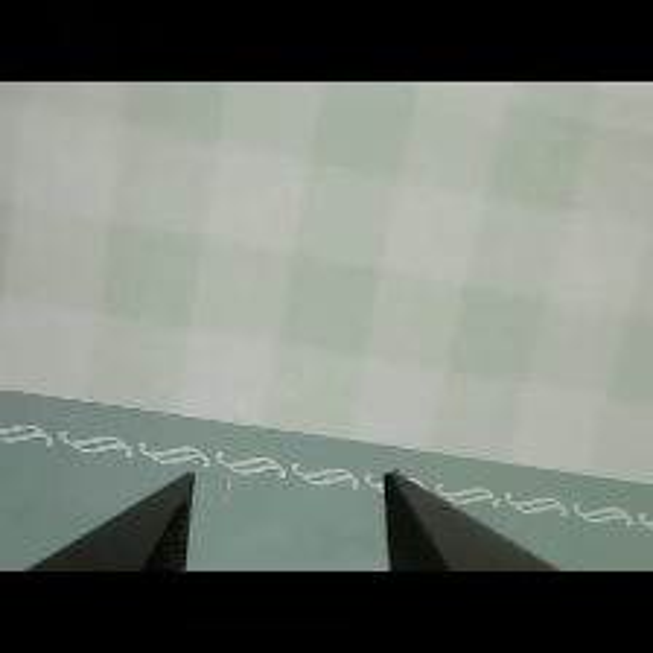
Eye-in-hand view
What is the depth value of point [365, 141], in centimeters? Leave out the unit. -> 28.8
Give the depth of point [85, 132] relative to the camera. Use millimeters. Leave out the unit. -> 278
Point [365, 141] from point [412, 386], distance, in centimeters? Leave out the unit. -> 11.1
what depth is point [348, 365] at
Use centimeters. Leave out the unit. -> 30.3
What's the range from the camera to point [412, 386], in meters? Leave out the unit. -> 0.308
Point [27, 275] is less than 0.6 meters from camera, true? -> yes
